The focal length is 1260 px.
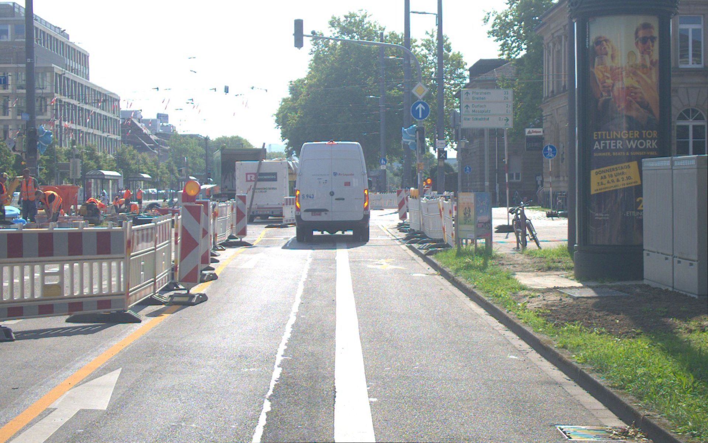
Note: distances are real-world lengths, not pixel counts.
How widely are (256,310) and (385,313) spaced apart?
1596 mm

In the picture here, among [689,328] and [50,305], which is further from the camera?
[50,305]

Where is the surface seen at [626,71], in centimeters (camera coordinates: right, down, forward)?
(409, -215, 1878)

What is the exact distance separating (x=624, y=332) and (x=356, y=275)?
9346 mm

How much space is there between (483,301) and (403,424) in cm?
890

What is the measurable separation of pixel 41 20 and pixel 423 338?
28.8m

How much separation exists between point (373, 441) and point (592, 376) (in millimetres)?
2870

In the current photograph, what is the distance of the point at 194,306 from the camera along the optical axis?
639 inches

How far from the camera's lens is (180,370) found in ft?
33.6

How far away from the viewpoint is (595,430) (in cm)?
825

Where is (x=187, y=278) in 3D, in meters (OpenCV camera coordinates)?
(-2.41, 0.89, 18.53)

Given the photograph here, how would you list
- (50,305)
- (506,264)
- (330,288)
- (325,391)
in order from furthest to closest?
(506,264)
(330,288)
(50,305)
(325,391)

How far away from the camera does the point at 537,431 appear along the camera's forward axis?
318 inches

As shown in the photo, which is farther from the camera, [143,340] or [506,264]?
[506,264]

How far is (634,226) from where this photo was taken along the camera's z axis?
18.8 metres

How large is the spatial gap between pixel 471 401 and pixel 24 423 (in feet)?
10.4

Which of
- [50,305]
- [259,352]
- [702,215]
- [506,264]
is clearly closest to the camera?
[259,352]

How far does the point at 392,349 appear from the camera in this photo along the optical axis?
39.2 ft

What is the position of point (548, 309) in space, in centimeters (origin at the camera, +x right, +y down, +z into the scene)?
(225, 105, 1441)

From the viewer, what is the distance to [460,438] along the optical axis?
7873 millimetres

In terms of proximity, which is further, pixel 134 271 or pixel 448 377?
pixel 134 271

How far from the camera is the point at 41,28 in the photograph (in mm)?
38744

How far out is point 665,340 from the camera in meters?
11.5
